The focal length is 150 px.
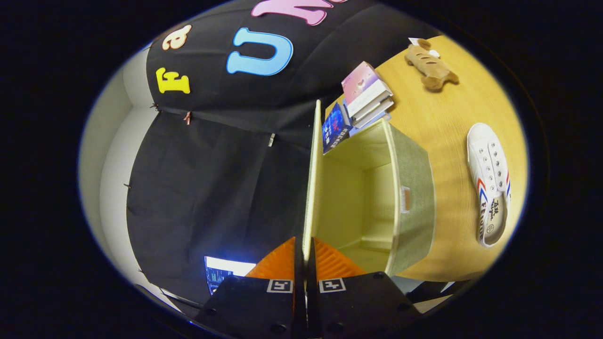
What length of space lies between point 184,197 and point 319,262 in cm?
104.4

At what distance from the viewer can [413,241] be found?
16.8 cm

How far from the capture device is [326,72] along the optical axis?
0.568m

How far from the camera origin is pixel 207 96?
2.336ft

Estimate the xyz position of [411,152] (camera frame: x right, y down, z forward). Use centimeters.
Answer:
(17.6, -4.4, 21.3)

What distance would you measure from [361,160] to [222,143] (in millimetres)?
932

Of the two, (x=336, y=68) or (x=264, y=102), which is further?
(x=264, y=102)

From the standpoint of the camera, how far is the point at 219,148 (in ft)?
3.028

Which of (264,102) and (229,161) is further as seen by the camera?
(229,161)

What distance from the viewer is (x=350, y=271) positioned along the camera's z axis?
0.251 feet

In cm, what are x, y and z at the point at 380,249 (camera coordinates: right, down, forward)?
(18.4, 20.7, 30.6)

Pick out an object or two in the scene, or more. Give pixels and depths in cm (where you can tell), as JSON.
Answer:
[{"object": "box", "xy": [414, 188], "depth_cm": 19.2}, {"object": "wooden table", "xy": [442, 123]}, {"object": "brown plush toy", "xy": [431, 59]}, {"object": "dark blue book", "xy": [336, 127], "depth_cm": 56.1}, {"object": "lit screen", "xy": [221, 271], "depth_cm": 64.1}, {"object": "white canvas shoe", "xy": [490, 183]}]

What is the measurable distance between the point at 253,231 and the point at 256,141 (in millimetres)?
689

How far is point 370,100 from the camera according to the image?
1.129 feet

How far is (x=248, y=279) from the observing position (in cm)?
6.2

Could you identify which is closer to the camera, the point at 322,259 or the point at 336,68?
the point at 322,259

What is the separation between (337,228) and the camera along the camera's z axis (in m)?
0.343

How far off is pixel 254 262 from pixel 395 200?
988 mm
